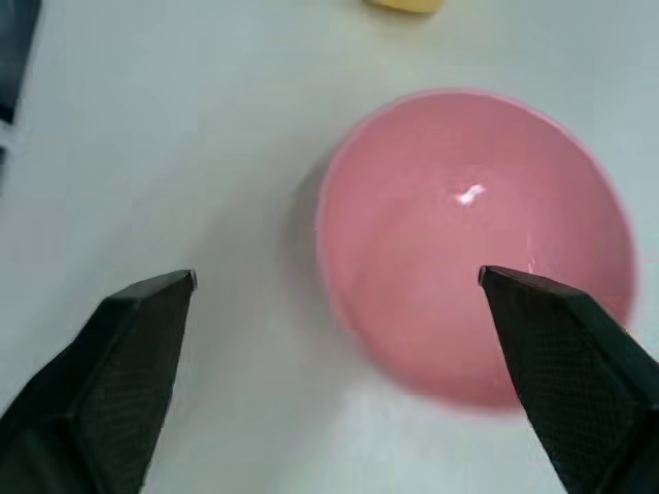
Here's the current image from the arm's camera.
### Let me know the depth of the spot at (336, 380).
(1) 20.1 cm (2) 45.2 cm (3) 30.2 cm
(1)

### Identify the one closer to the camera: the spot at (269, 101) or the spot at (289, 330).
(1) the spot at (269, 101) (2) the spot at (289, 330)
(2)

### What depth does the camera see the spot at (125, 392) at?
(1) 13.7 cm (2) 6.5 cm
(2)

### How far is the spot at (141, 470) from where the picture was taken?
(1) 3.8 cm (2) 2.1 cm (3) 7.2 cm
(3)

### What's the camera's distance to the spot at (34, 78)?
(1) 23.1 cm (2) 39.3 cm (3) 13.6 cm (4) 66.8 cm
(1)

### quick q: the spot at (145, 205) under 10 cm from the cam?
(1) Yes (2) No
(2)

